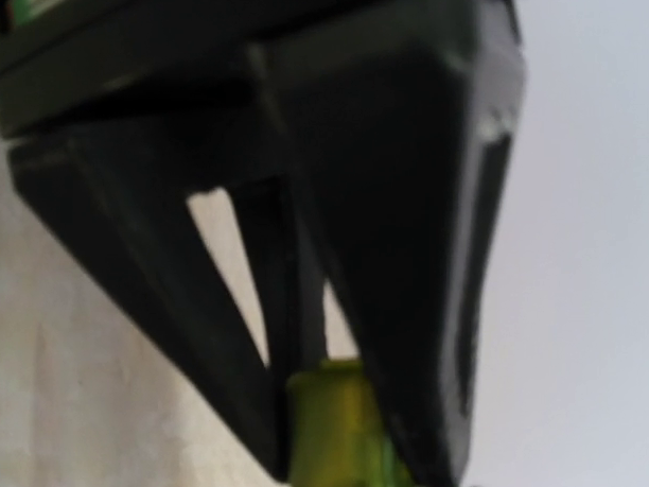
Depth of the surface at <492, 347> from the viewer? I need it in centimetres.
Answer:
The depth is 55.4 centimetres.
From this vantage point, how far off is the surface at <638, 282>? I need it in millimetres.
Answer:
The depth is 514 millimetres.
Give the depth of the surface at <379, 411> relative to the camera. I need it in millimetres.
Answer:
79 millimetres from the camera.
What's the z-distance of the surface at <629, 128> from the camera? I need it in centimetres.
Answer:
About 55.4 centimetres.
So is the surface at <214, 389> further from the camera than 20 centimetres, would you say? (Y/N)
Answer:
N
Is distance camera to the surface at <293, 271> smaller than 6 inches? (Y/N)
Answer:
Y
